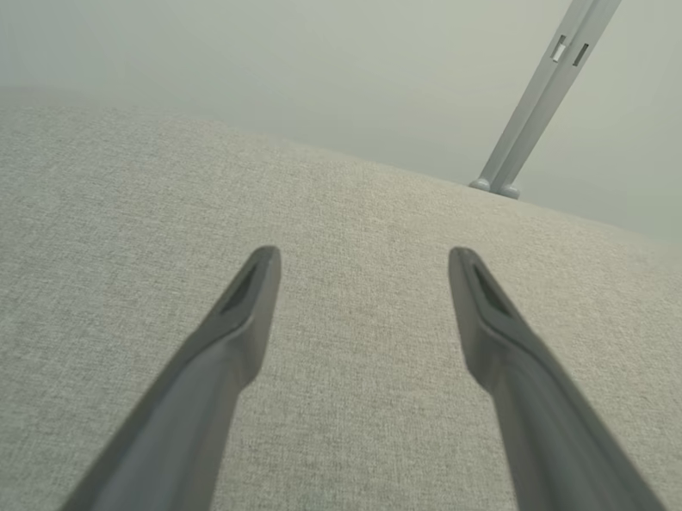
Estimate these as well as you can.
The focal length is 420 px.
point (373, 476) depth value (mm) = 178
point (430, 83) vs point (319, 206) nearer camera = point (319, 206)
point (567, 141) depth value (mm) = 712
